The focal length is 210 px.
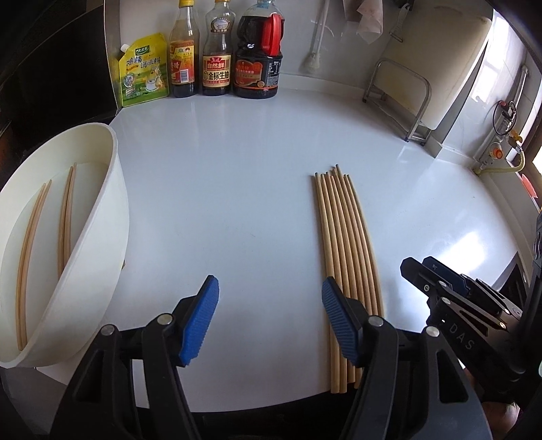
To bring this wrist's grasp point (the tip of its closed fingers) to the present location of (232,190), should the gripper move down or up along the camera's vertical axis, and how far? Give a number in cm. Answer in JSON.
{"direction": "up", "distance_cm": 7.5}

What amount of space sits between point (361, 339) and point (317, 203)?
176 mm

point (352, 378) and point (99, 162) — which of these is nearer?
point (352, 378)

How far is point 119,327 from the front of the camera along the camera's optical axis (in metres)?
0.13

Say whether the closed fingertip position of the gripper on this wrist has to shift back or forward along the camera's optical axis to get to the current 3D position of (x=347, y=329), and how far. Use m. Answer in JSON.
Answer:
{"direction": "back", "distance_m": 0.055}

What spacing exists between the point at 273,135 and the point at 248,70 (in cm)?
18.0

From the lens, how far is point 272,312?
157 mm

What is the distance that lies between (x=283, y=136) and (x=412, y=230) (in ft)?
0.77

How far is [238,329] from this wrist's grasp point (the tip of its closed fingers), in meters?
0.05

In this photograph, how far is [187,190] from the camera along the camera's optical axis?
21.7cm

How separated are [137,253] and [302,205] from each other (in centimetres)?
17.8

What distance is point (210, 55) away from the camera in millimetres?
299

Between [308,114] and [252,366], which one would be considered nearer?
[252,366]

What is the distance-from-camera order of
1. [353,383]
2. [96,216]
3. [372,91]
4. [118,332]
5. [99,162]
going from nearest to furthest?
[118,332] < [96,216] < [353,383] < [99,162] < [372,91]

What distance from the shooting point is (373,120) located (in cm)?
41.4

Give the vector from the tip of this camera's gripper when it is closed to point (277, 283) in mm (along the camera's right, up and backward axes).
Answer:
(6, -13, -41)

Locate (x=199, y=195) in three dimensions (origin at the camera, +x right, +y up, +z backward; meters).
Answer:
(-0.078, 0.035, -0.214)

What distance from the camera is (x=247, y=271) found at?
17.4 cm

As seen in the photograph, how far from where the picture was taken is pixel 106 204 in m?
0.11

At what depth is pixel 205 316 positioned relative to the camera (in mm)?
93

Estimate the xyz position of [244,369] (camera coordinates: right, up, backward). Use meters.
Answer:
(-0.019, -0.107, -0.128)

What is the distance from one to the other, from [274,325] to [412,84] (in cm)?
54.7

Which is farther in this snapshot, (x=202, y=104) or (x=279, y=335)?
(x=202, y=104)

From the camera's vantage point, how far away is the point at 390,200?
25.2 cm

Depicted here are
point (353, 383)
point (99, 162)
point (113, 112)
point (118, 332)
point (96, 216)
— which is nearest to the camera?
point (118, 332)

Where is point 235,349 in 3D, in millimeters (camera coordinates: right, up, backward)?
(-27, -93, -136)

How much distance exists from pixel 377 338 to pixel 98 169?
1.014 ft
